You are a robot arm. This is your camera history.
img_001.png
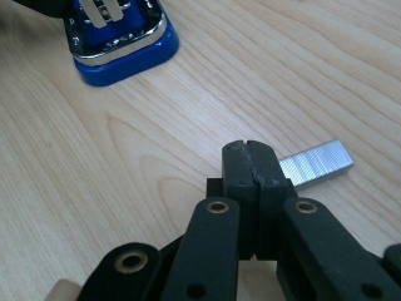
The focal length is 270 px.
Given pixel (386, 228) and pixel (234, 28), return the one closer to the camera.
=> pixel (386, 228)
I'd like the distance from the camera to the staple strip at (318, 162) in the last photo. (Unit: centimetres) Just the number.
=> 10.3
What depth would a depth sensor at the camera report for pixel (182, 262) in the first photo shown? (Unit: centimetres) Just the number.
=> 5.2
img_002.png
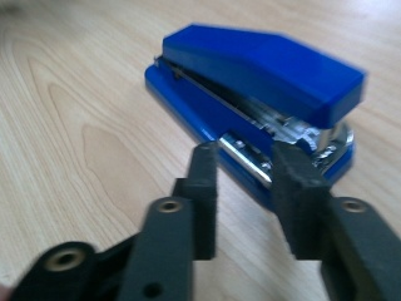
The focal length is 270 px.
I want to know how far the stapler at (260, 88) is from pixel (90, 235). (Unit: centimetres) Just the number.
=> 10.0
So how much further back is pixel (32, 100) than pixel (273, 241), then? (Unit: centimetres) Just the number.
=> 8.4
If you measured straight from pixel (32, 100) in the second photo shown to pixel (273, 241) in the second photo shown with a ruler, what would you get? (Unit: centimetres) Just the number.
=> 18.5
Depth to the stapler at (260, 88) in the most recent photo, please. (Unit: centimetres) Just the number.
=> 9.3
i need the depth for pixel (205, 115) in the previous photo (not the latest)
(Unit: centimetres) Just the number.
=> 13.2
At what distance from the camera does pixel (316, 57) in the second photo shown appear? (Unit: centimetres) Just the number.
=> 10.2
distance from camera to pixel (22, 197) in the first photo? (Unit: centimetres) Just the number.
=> 13.0
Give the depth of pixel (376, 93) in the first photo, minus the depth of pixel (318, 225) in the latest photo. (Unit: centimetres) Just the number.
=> 4.8
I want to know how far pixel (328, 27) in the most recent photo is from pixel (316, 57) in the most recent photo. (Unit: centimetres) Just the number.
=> 13.4
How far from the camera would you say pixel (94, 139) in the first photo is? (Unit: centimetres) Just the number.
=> 13.8
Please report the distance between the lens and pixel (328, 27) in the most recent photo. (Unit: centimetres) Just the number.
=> 20.7
